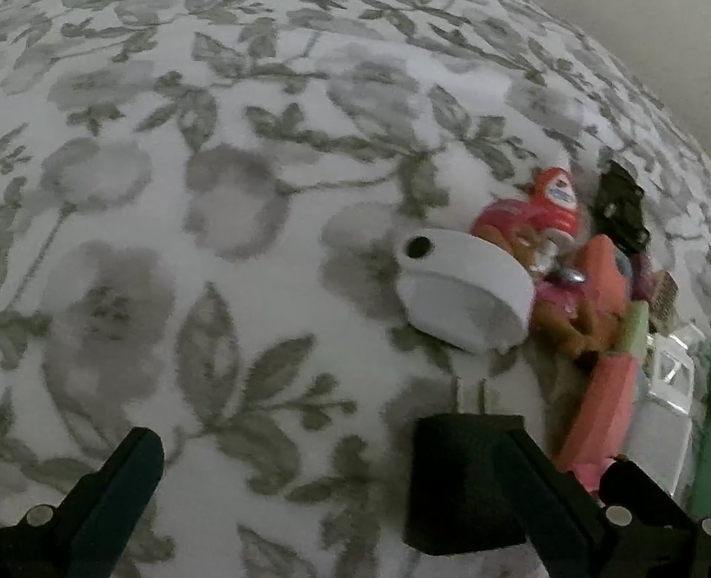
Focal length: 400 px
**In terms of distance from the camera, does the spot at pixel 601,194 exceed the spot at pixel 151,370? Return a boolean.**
True

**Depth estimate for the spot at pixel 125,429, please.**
The depth of the spot at pixel 125,429 is 0.123 m.

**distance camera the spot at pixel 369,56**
The depth of the spot at pixel 369,56 is 0.221 m.

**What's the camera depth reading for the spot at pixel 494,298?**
The range from the camera to the spot at pixel 494,298 is 0.130 m.

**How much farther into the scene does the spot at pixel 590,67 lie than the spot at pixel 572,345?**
Compared with the spot at pixel 572,345, the spot at pixel 590,67 is farther from the lens by 0.175 m.

